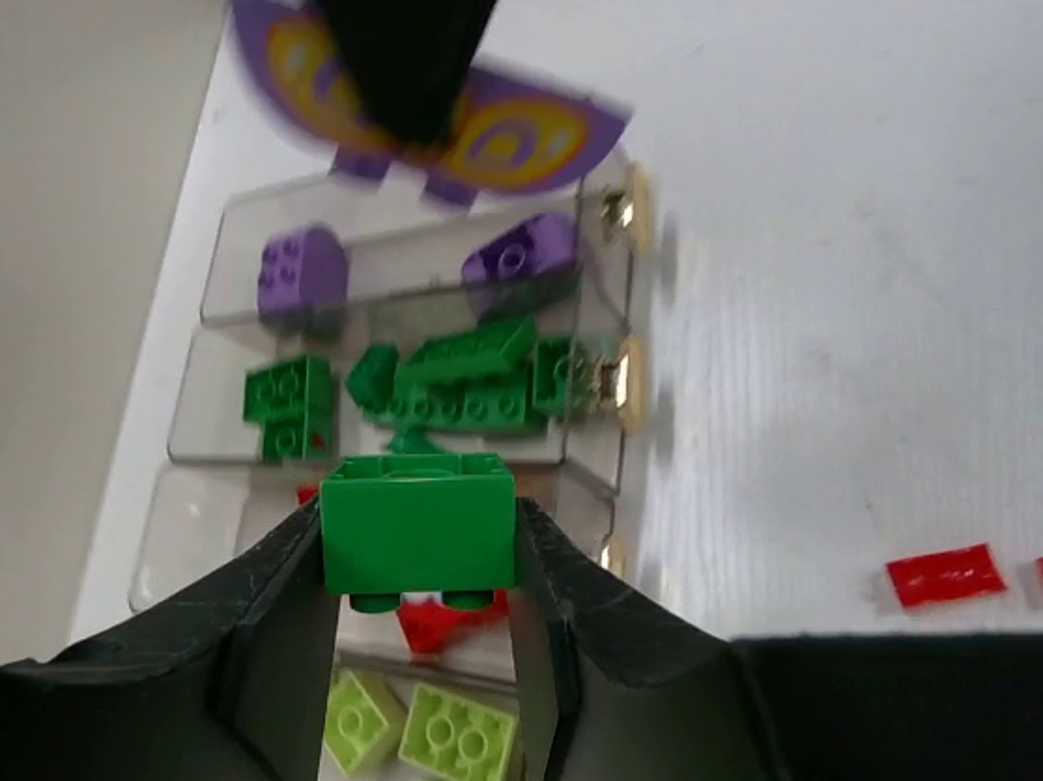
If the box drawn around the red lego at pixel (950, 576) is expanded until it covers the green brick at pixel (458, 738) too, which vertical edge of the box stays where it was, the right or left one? right
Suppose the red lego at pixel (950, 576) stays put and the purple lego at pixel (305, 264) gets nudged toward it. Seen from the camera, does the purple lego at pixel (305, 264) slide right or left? right
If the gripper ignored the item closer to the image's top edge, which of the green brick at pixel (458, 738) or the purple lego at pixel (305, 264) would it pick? the green brick
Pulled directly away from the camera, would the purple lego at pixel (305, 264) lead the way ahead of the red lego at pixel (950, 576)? yes
